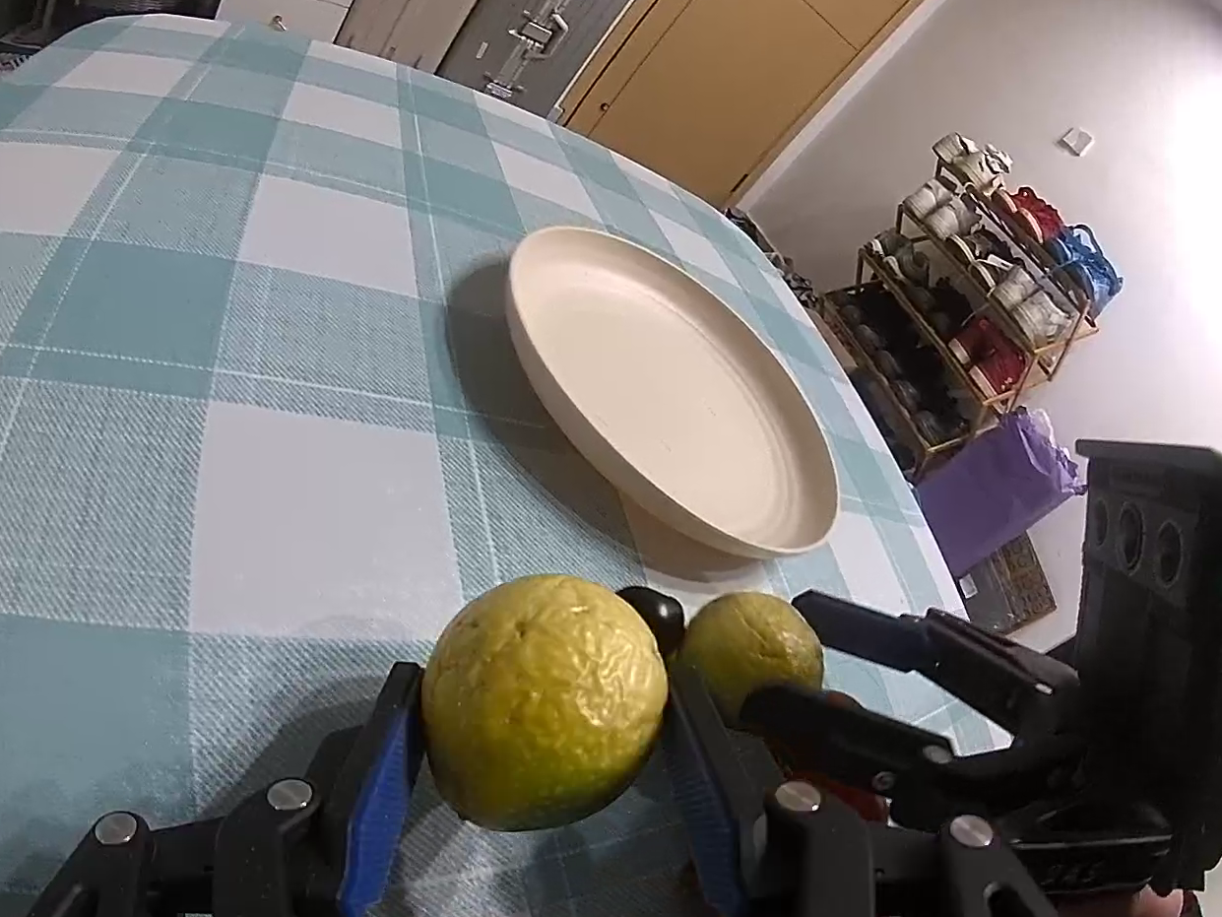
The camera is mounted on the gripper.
(1) In which direction, left or right, would the shoe rack at (995,290) need to slide to be horizontally centred in this wrist-camera image? Format: JSON
Solution: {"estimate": "left"}
(2) Moving the yellow-green guava horizontally to reach the shoe rack at (995,290): right or left? Format: JSON
Solution: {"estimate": "right"}
(3) i need to know: does the shoe rack at (995,290) go farther from the camera or closer to the camera when it's moved to the yellow-green guava? Format: JSON
Solution: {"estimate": "closer"}
(4) In the image, going from the yellow-green guava to the shoe rack at (995,290), is the direction up or down? Format: JSON
Solution: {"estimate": "up"}
